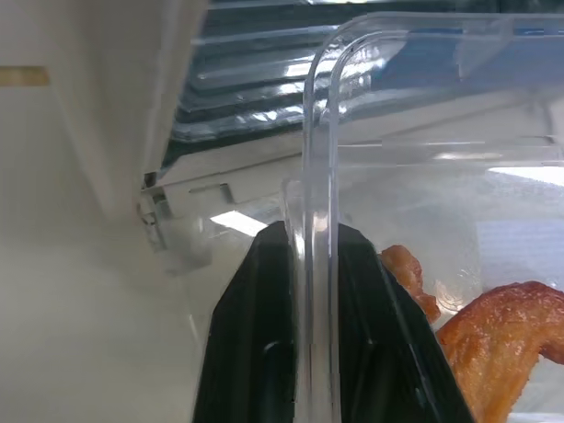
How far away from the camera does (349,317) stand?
0.066 m

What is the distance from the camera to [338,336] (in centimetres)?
7.3

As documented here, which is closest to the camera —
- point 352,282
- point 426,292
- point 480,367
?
point 352,282

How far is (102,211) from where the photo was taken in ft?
0.444

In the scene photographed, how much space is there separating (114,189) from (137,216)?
0.013 metres

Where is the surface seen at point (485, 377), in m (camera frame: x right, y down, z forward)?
(0.056, 0.046, 0.100)

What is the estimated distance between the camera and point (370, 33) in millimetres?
94

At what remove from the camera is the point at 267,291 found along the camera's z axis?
6.6 centimetres

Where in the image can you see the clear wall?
(319,129)

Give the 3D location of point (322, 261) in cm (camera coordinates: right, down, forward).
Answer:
(0.9, 1.1, 8.0)

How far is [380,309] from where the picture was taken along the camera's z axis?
0.212 feet

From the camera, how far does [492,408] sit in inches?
3.85

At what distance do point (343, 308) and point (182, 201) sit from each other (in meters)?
0.093

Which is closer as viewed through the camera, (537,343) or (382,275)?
(382,275)

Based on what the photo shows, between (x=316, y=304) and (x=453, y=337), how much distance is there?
52 millimetres

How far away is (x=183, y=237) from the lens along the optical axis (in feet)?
0.469

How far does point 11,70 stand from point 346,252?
13.6 cm

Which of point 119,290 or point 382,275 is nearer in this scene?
point 382,275
